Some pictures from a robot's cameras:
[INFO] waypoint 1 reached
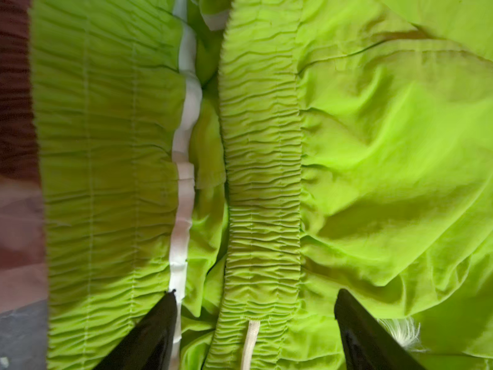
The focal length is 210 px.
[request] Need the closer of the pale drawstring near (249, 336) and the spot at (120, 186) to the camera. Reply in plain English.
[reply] Should be the spot at (120, 186).
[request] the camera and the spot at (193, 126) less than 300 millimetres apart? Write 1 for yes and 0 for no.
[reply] 1
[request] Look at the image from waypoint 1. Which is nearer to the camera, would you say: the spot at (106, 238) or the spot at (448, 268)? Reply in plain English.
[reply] the spot at (106, 238)
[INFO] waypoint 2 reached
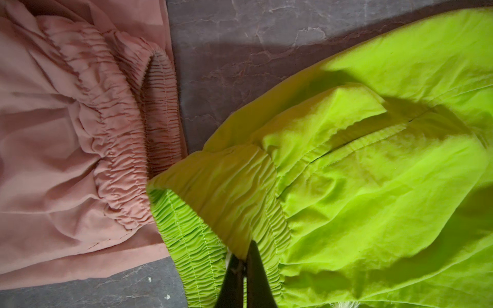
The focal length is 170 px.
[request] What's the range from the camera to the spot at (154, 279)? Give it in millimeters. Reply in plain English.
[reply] Around 196 millimetres.
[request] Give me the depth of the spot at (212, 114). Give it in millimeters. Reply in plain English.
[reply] Looks like 175 millimetres.
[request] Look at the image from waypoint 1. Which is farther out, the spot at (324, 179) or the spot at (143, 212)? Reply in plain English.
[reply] The more distant is the spot at (324, 179).
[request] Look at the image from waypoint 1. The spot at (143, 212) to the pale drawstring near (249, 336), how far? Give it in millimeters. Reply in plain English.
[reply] Around 93 millimetres.
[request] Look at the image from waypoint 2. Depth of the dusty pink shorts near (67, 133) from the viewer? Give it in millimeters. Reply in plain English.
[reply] 129 millimetres.
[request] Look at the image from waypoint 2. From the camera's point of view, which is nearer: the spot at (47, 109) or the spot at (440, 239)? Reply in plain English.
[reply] The spot at (47, 109).
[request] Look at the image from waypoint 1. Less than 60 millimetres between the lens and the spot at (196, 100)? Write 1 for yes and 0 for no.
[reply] 0
